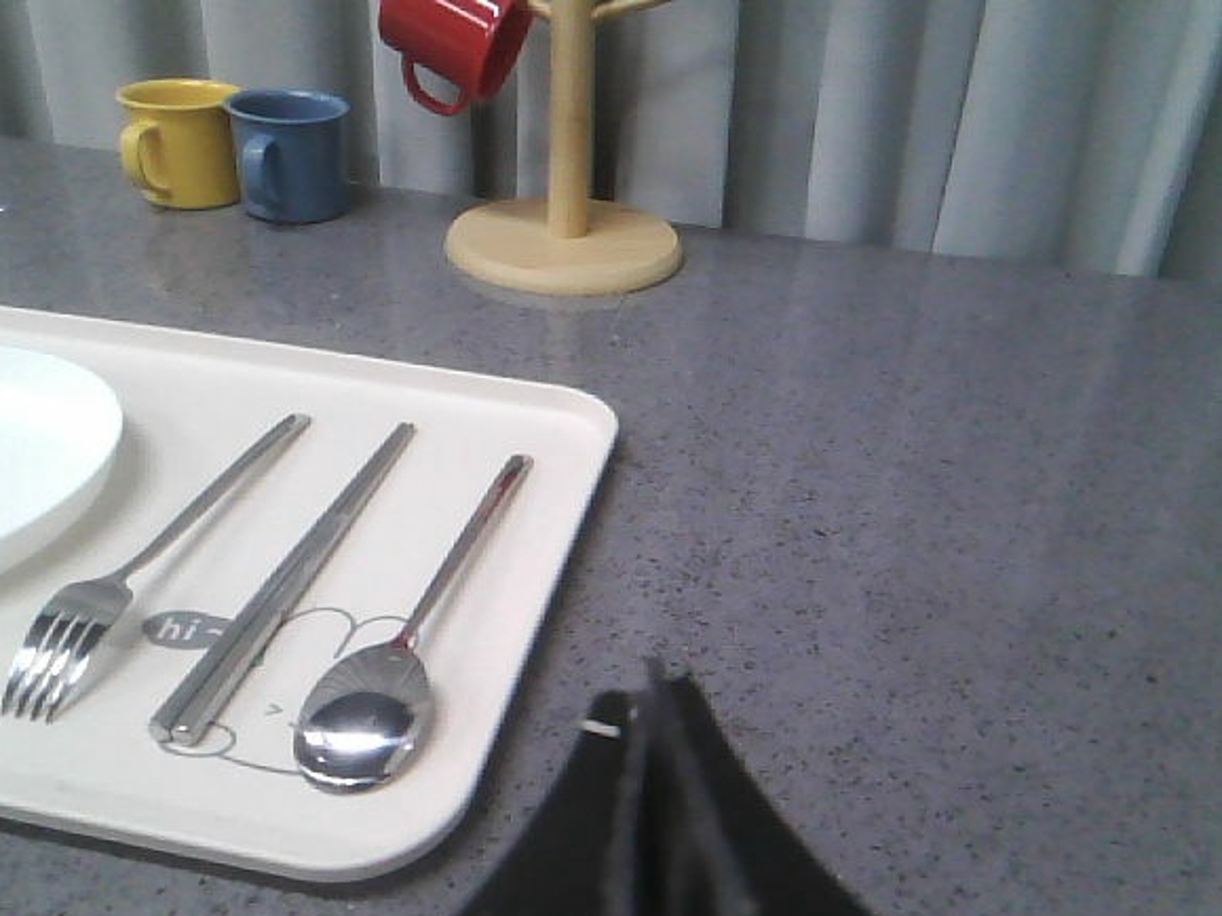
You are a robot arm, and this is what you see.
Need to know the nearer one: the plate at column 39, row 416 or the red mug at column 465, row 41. plate
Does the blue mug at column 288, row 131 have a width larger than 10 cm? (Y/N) N
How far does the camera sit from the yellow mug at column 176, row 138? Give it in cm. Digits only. 65.4
